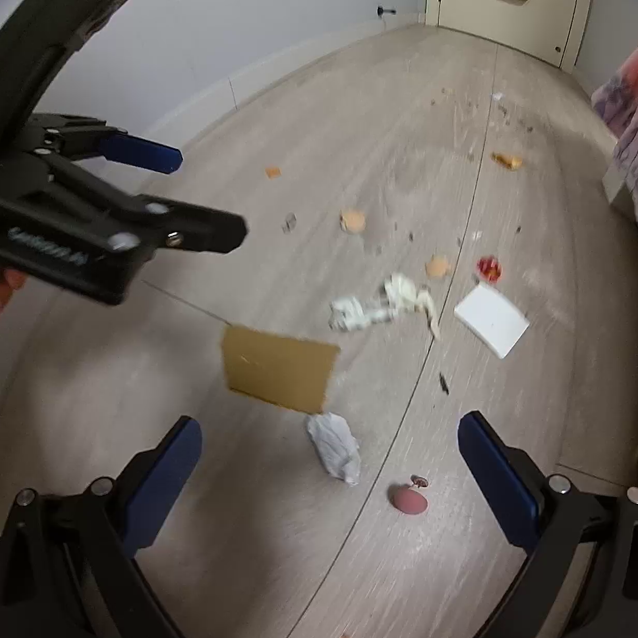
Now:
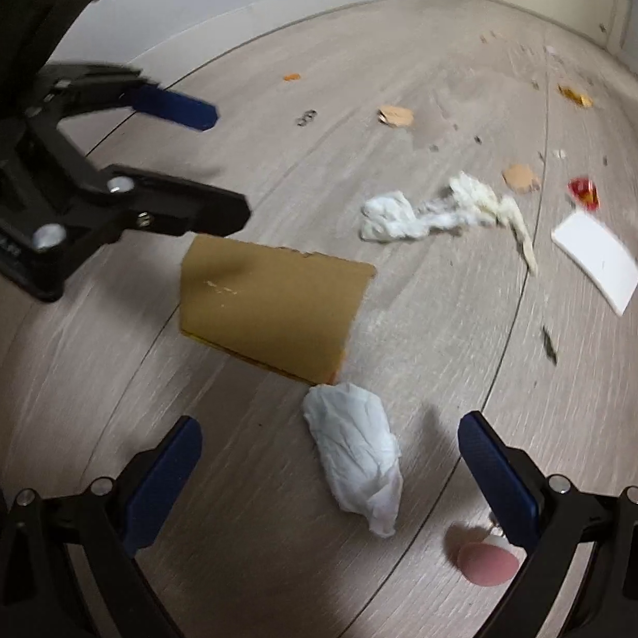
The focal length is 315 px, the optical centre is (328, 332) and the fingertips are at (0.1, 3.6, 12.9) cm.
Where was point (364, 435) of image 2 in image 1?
[339, 438]
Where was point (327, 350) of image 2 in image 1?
[315, 395]
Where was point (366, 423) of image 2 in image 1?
[340, 432]
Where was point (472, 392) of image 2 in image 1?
[396, 413]
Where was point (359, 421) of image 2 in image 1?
[336, 432]
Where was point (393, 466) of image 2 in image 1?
[355, 452]
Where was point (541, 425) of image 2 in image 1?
[438, 428]
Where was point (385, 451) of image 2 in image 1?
[350, 445]
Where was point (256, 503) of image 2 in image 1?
[284, 479]
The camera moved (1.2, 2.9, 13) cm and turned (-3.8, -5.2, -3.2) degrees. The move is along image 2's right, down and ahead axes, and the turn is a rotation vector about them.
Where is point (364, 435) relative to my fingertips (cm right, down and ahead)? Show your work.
Match in image 1: (339, 438)
Lens distortion: too large to triangulate
Depth by eye ≈ 11.8 cm
Right of the camera ≈ 1.4 cm
Down from the camera ≈ 4.0 cm
Offset = (right, down, depth) - fingertips = (1.4, 4.0, 11.8) - (0.1, 3.6, 12.9) = (1.3, 0.4, -1.1) cm
Would the fingertips close on that exact spot? yes
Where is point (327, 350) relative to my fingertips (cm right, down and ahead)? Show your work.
Match in image 1: (315, 395)
Lens distortion: small
With the camera's turn undone = (315, 395) rotated by (3.8, 5.2, 3.2) degrees = (341, 374)
Shift in y = 374 - 350 = 24 px
Pixels from centre = 374 - 332 = 42 px
Depth = (focal length * move down - pixels from centre * move ahead) / shift = (315 * 2.9 - 42 * 13) / 24 = (913.5 - 546) / 24 = 367.5 / 24 = 15.3 cm
Right of the camera = (x - centre x) * depth / focal length = (327 - 328) * 15.3 / 315 = 0.0 cm
Down from the camera = (y - centre y) * depth / focal length = (350 - 332) * 15.3 / 315 = 0.9 cm
Offset = (right, down, depth) - fingertips = (0.0, 0.9, 15.3) - (0.1, 3.6, 12.9) = (-0.1, -2.7, 2.4) cm
Would the fingertips close on that exact spot? no
